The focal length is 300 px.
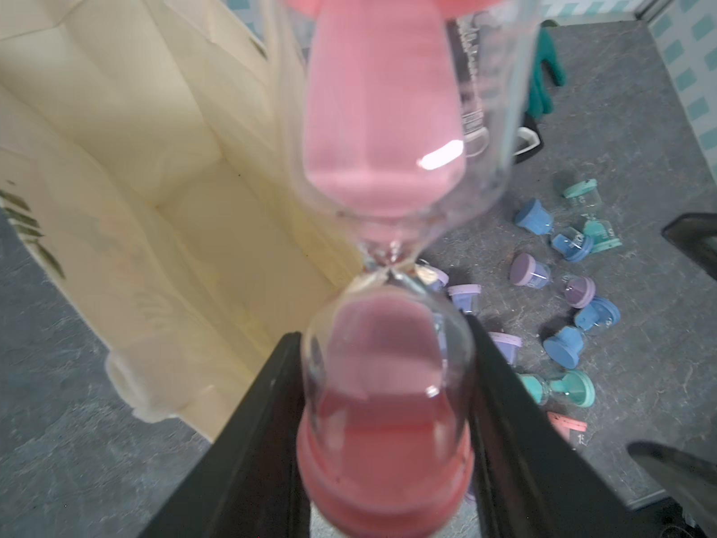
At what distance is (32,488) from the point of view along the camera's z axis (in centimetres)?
29.6

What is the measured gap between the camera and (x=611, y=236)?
0.476 m

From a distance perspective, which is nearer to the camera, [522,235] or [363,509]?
[363,509]

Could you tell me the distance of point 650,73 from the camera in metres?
0.583

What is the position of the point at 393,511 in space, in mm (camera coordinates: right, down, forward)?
(8, 48, 66)

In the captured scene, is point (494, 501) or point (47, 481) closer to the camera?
point (494, 501)

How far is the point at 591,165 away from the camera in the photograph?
1.655 feet

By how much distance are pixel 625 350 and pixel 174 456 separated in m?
0.609

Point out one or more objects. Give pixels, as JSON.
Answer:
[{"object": "pink hourglass", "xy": [388, 260]}]

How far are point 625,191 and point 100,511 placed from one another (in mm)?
816

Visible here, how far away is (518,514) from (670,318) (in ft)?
2.056

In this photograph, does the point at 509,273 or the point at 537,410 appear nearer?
the point at 537,410

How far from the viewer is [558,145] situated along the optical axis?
499mm

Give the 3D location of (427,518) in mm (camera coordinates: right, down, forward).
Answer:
(15, 51, 67)

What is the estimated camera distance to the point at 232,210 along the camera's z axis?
1.226 ft

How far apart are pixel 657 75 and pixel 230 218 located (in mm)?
848

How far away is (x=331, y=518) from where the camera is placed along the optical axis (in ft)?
0.228

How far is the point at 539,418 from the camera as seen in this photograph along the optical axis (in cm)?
6.1
